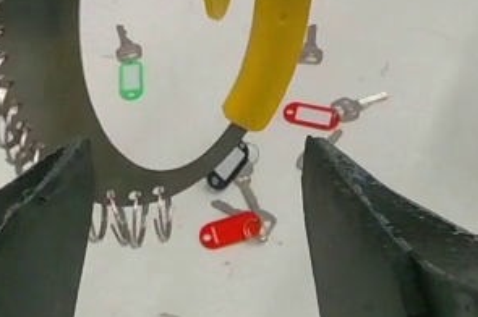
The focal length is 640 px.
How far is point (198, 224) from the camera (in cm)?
49.6
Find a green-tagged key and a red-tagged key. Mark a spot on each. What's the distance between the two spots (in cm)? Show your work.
Green-tagged key: at (132, 75), depth ≈ 60.3 cm
Red-tagged key: at (226, 232), depth ≈ 48.5 cm
Difference in the image plane ≈ 14.6 cm
Depth difference = 60.3 - 48.5 = 11.8 cm
Straight-line distance = sqrt(difference in the image plane^2 + depth difference^2) = sqrt(14.6^2 + 11.8^2) = 18.8 cm
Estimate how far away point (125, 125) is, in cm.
56.5
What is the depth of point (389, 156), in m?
0.523
